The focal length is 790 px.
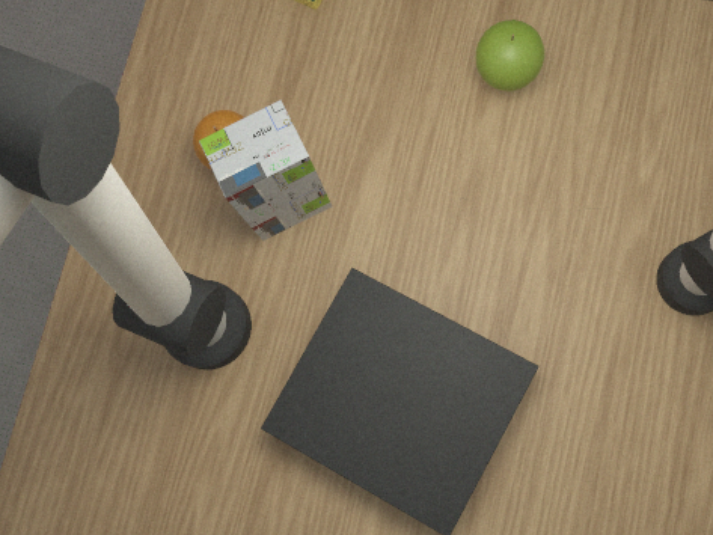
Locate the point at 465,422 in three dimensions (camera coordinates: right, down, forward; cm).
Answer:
(11.3, 16.1, 81.1)

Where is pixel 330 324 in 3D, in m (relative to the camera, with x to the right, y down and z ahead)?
(-0.028, 0.062, 0.850)

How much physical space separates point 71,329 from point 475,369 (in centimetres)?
47.2

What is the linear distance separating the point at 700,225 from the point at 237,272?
1.722ft

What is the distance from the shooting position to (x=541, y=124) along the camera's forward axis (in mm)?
919

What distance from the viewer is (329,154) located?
0.940 m

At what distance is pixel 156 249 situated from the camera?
2.095ft

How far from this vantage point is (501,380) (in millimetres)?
817

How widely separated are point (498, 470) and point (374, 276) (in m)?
0.254

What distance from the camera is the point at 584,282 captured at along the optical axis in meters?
0.872

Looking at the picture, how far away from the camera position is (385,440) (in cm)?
81.6

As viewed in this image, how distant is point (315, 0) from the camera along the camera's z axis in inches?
38.08

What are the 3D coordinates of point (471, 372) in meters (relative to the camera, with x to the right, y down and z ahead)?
(0.120, 0.111, 0.822)

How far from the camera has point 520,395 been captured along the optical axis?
2.660ft

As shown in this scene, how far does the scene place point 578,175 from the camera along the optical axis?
0.900m
